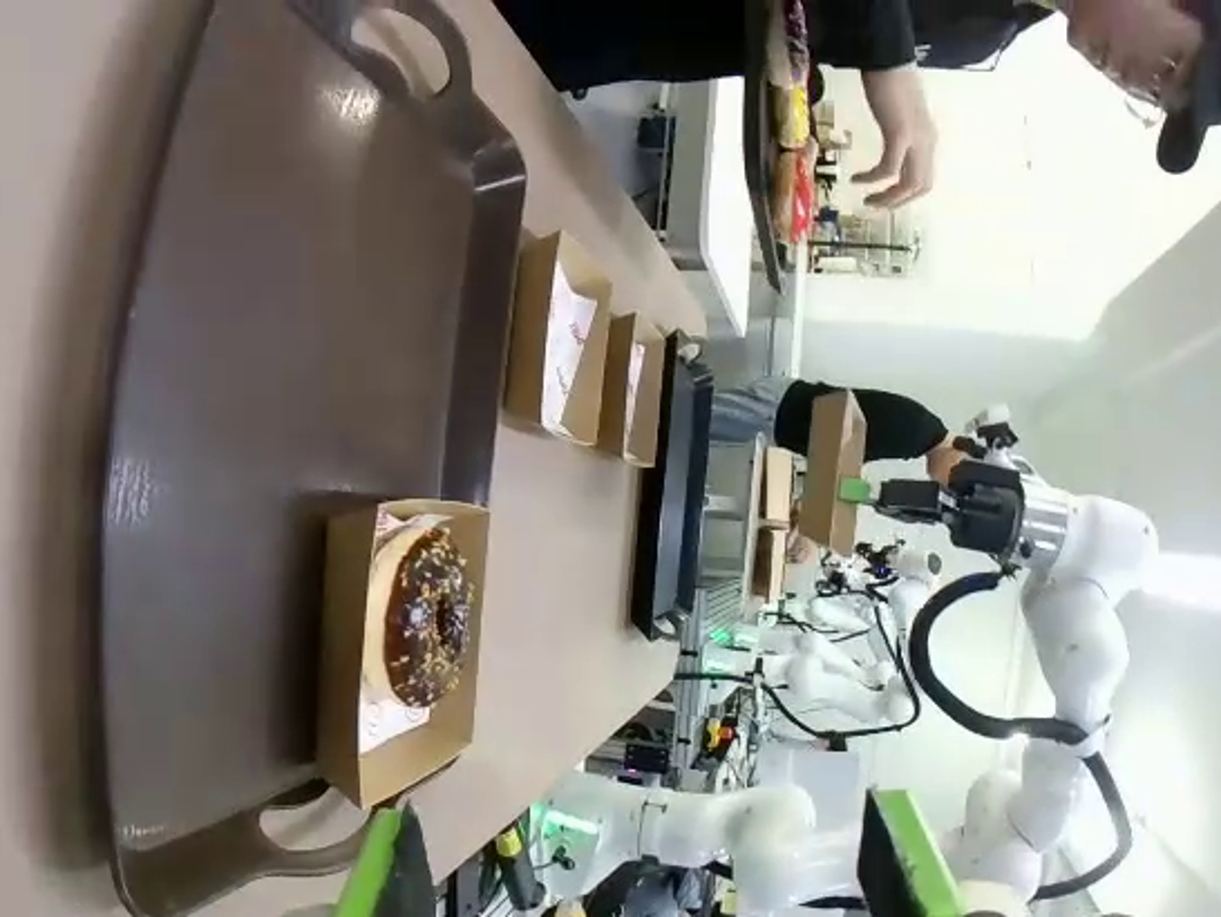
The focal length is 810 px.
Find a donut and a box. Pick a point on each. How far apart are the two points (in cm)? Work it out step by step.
Donut: at (421, 593), depth ≈ 39.3 cm
Box: at (412, 754), depth ≈ 40.8 cm
Gap across the image ≈ 8.8 cm
Depth gap = 40.8 − 39.3 = 1.5 cm
Total distance = √(gap across the image² + depth gap²) = √(8.8² + 1.5²) = 8.9 cm
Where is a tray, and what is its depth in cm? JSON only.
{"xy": [307, 367], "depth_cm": 33.2}
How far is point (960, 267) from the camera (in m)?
4.443
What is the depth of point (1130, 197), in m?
3.746
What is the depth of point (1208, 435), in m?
2.792
